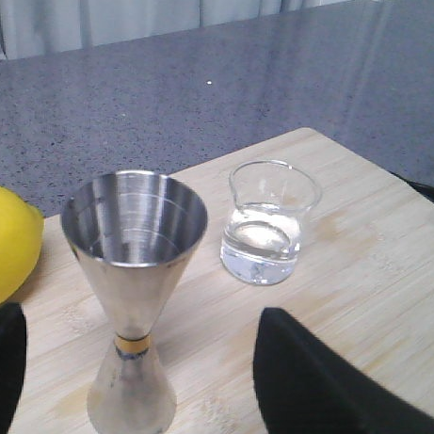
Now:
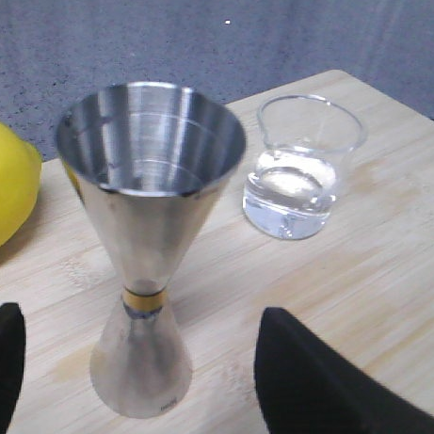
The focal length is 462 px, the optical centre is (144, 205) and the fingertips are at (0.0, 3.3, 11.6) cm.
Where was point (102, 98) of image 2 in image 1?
[96, 184]
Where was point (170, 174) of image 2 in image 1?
[152, 240]
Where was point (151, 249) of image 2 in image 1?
[136, 305]
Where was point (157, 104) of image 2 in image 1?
[141, 187]
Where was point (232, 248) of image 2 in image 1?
[211, 294]
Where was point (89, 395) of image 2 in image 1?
[87, 429]
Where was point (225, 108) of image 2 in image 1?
[194, 189]
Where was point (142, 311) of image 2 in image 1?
[131, 353]
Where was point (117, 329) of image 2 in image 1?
[110, 369]
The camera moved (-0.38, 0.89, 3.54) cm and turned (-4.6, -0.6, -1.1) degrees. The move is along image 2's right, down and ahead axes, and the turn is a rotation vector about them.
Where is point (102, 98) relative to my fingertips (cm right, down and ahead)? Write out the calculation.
Match in image 1: (96, 184)
Lens distortion: small
Without the rotation = (96, 184) rotated by (4.6, 0.6, 1.1) degrees = (101, 146)
Disparity in y = 146 - 98 = 48 px
Pixels from centre = 146 - 205 = -59 px
Depth = (focal length * move down - pixels from centre * move ahead) / disparity = (462 * 0.89 - (-59) * 3.54) / 48 = (411.18 - (-208.86)) / 48 = 620.04 / 48 = 12.9 cm
Right of the camera = (x - centre x) * depth / focal length = (102 - 144) * 12.9 / 462 = -1.2 cm
Down from the camera = (y - centre y) * depth / focal length = (98 - 205) * 12.9 / 462 = -3.0 cm
Offset = (right, down, depth) - fingertips = (-1.2, -3.0, 12.9) - (0.0, 3.3, 11.6) = (-1.2, -6.3, 1.3) cm
Between the fingers? no
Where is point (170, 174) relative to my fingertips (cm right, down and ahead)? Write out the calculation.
Match in image 1: (152, 240)
Lens distortion: small
Without the rotation = (152, 240) rotated by (4.6, 0.6, 1.1) degrees = (156, 203)
Disparity in y = 203 - 174 = 29 px
Pixels from centre = 203 - 205 = -2 px
Depth = (focal length * move down - pixels from centre * move ahead) / disparity = (462 * 0.89 - (-2) * 3.54) / 29 = (411.18 - (-7.08)) / 29 = 418.26 / 29 = 14.4 cm
Right of the camera = (x - centre x) * depth / focal length = (170 - 144) * 14.4 / 462 = 0.8 cm
Down from the camera = (y - centre y) * depth / focal length = (174 - 205) * 14.4 / 462 = -1.0 cm
Offset = (right, down, depth) - fingertips = (0.8, -1.0, 14.4) - (0.0, 3.3, 11.6) = (0.8, -4.3, 2.8) cm
Between the fingers? no
